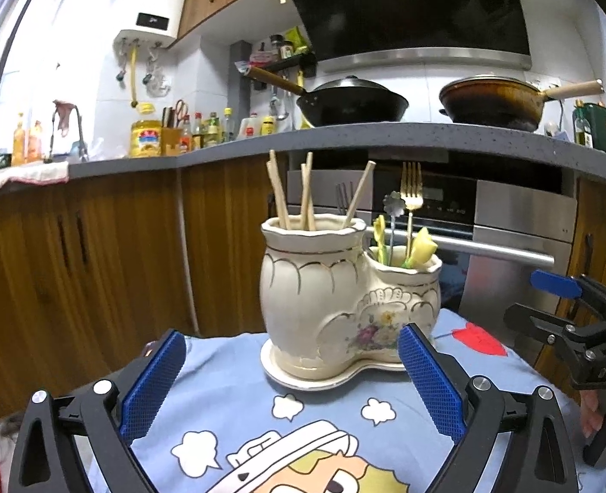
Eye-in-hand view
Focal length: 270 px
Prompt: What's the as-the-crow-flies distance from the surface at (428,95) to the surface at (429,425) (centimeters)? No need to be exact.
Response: 104

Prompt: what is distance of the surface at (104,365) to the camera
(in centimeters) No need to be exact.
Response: 65

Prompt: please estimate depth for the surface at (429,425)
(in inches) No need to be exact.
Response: 7

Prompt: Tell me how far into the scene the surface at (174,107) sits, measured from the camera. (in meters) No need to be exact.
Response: 1.20

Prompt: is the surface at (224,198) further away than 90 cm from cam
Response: No.

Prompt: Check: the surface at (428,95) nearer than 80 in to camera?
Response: Yes.

